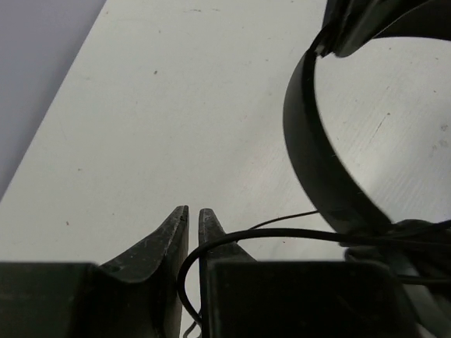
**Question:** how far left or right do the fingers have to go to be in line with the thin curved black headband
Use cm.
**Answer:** 5.3 cm to the right

